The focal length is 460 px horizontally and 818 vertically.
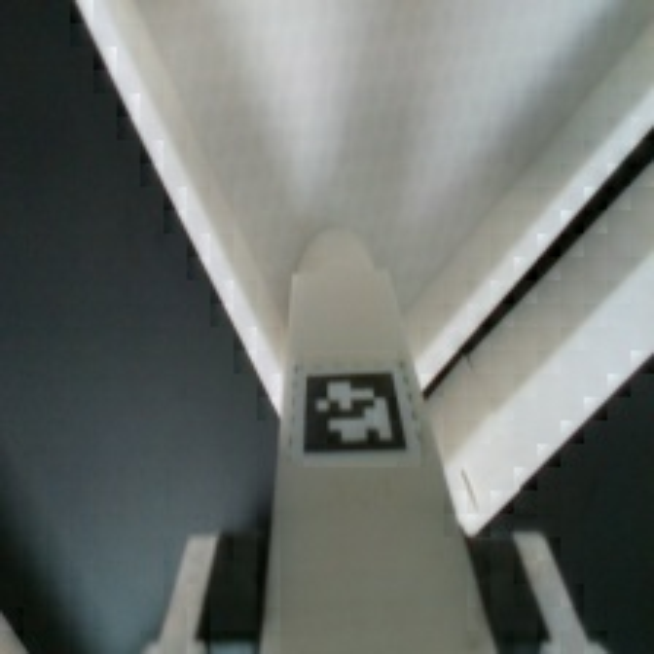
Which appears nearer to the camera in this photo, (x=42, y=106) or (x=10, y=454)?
(x=42, y=106)

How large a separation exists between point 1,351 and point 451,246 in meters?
0.176

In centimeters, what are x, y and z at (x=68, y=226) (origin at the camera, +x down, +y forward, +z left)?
(-2.0, 17.1, 9.7)

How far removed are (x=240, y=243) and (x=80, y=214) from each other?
0.196 ft

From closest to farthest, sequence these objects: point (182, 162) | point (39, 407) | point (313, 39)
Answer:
point (182, 162), point (313, 39), point (39, 407)

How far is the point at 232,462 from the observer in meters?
0.193

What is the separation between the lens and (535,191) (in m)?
0.158

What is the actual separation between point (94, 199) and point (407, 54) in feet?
0.384

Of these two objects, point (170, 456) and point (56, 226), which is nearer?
point (56, 226)

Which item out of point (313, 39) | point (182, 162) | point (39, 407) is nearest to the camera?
point (182, 162)

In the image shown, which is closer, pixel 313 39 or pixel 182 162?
pixel 182 162

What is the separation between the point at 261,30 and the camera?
0.522 ft

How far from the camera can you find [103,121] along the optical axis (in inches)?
6.47

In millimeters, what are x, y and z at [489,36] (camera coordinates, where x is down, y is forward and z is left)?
(-57, 163, -56)

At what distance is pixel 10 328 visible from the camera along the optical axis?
6.99 inches

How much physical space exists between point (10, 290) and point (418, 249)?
0.155 metres

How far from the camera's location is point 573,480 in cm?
20.2

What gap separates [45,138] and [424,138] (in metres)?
0.136

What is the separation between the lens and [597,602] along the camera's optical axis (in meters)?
0.216

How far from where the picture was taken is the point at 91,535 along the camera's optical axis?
0.197 meters

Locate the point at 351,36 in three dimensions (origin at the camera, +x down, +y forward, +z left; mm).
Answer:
(-56, 161, -7)

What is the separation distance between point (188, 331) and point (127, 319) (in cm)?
2.3

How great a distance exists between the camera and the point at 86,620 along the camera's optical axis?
8.09 inches
